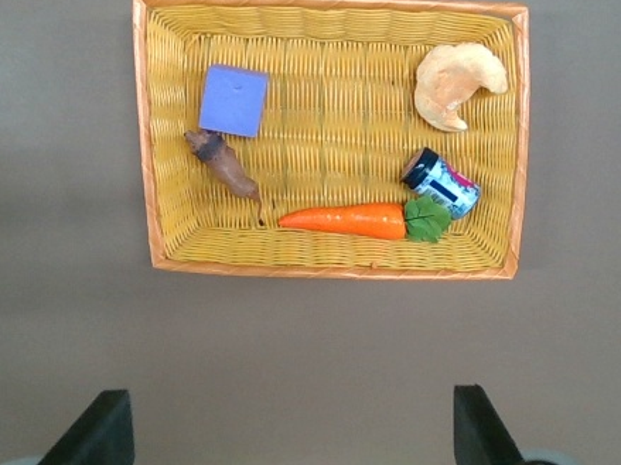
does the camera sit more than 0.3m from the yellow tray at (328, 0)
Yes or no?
Yes.
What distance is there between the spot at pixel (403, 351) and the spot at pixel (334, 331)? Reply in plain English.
Roughly 0.083m.
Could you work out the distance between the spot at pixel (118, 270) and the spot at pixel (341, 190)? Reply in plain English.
Looks like 0.268m.
